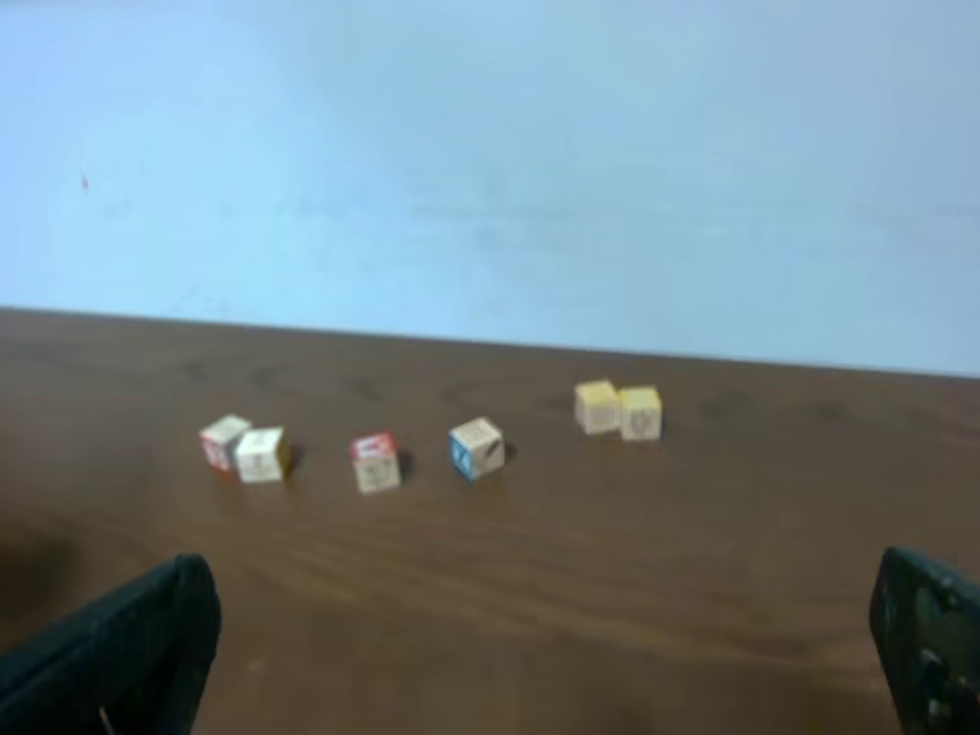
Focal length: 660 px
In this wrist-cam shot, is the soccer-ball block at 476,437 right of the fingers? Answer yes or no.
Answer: no
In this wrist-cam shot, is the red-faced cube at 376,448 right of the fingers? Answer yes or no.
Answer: no
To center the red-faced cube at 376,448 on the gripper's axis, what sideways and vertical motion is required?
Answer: left 116 millimeters, down 187 millimeters
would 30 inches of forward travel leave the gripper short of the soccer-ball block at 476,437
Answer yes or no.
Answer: no
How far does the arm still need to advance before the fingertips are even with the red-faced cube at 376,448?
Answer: 345 millimeters
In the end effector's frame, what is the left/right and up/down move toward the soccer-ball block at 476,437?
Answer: left 43 millimeters, down 182 millimeters
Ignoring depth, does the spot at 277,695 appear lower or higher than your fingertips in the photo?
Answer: lower
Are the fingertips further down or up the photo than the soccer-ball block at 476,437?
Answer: down
